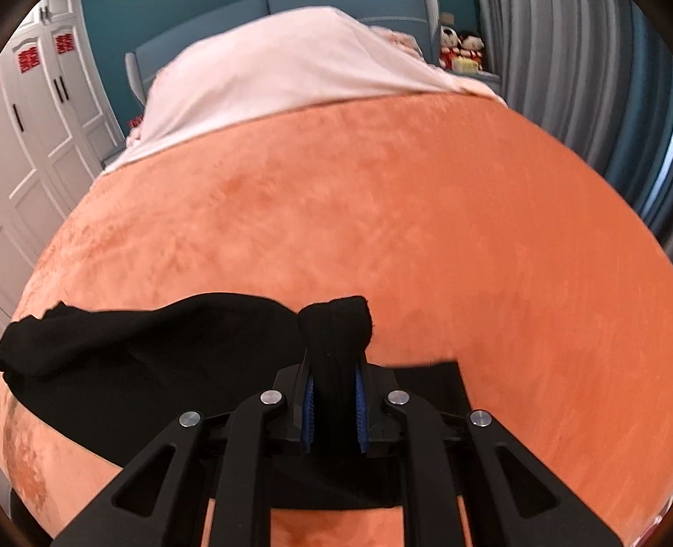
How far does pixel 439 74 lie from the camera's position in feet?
2.428

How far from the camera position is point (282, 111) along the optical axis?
2.417 ft

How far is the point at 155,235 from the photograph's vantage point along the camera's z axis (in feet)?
1.356

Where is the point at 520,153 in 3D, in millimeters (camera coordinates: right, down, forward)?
(398, -260, 440)

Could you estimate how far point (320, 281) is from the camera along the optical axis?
0.293 m

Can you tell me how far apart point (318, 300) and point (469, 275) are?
167 mm

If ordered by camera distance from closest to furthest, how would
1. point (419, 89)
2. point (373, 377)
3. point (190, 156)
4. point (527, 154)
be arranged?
point (373, 377)
point (527, 154)
point (190, 156)
point (419, 89)

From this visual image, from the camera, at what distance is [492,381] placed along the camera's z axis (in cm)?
19.6

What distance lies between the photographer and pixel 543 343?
0.670ft

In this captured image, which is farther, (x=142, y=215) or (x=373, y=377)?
(x=142, y=215)

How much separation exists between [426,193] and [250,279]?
0.904ft

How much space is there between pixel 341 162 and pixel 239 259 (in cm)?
26.1

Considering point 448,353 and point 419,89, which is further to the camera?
point 419,89

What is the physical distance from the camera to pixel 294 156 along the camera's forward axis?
50.8 cm

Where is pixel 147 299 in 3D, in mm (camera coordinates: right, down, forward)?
(-267, 36, 313)

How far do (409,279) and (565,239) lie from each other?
258 mm

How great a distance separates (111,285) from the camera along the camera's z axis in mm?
347
